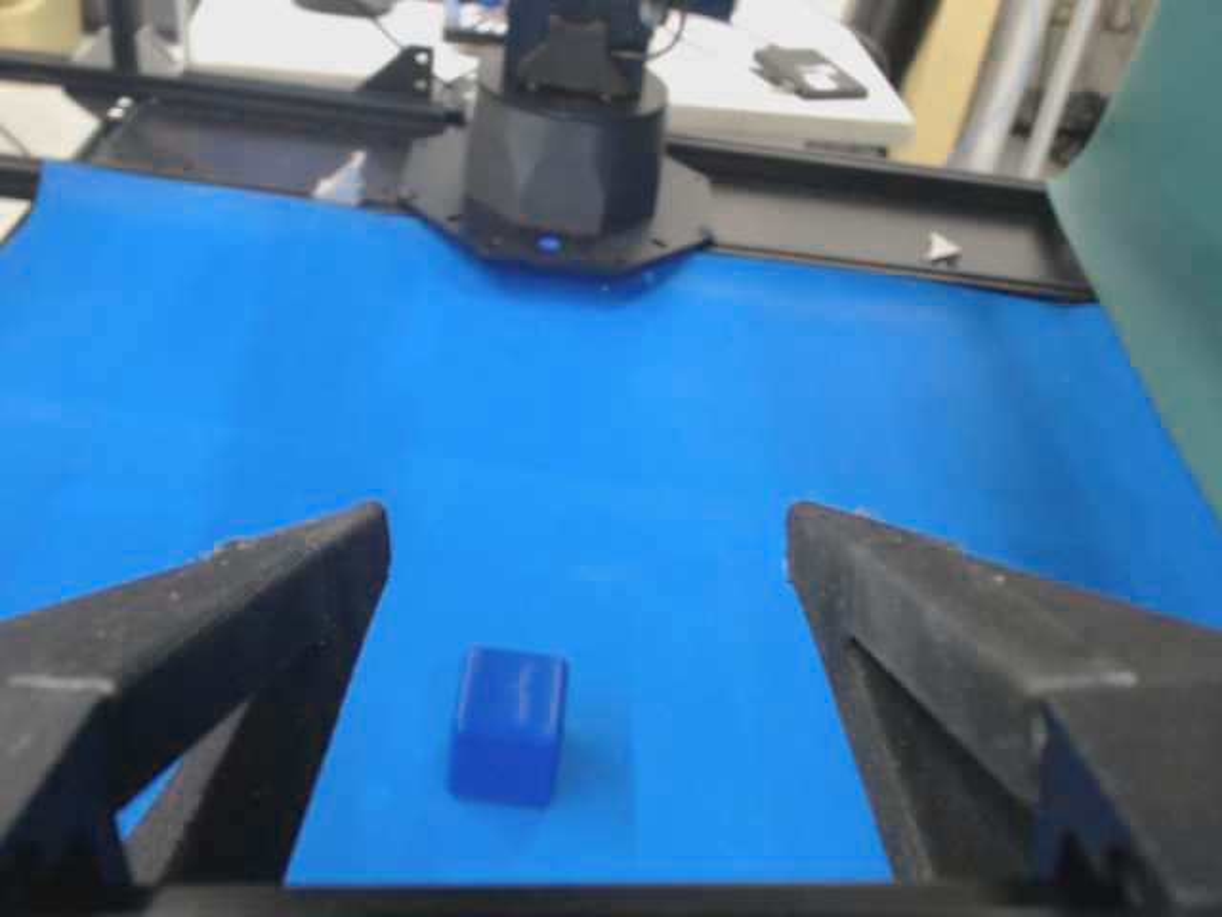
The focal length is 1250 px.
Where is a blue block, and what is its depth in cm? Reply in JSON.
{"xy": [506, 740], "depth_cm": 42.3}
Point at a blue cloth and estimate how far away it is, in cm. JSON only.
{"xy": [231, 363], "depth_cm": 62.4}
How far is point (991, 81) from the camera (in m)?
2.222
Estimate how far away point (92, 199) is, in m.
0.719
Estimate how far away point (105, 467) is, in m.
0.548
